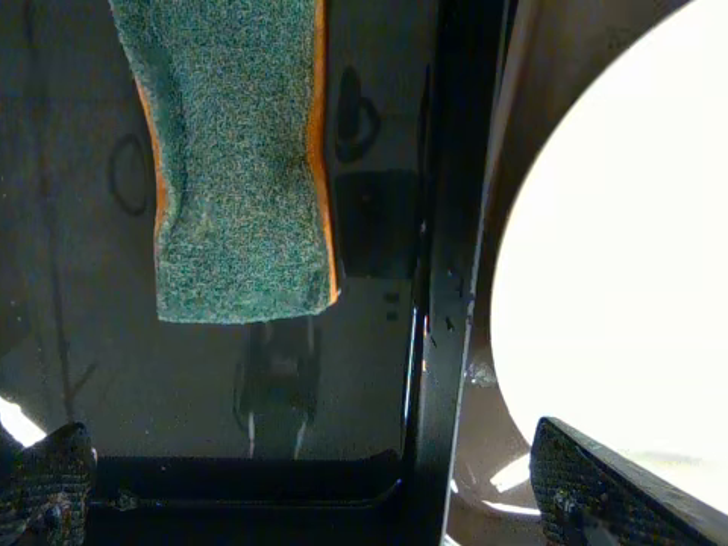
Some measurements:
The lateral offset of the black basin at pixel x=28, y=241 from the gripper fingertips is 96 millimetres to the left.
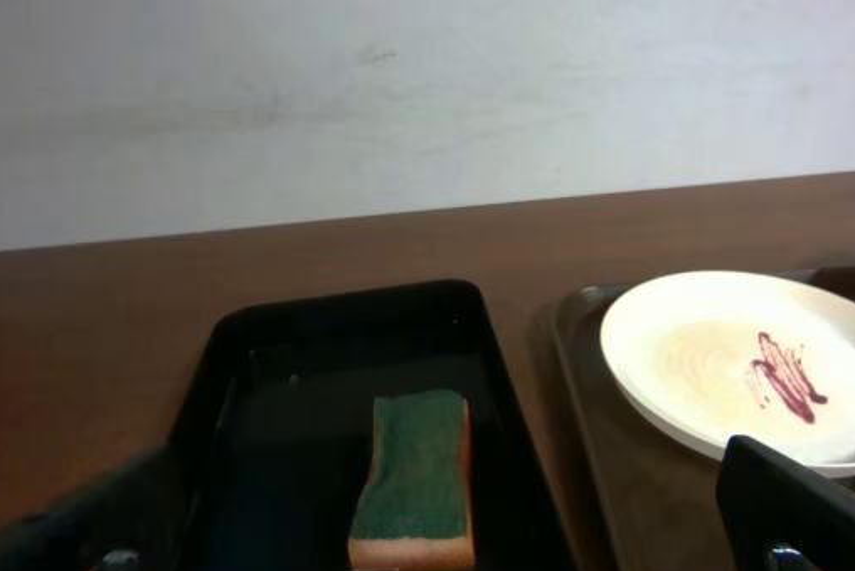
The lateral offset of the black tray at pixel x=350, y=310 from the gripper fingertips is 74 millimetres to the left.
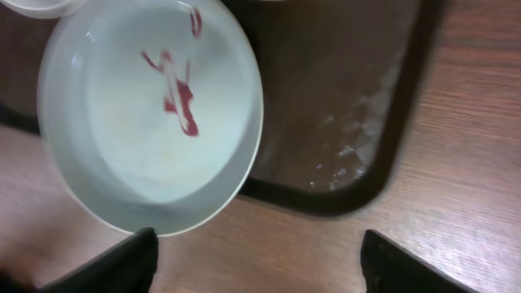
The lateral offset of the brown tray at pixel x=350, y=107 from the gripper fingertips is 62 millimetres to the right.
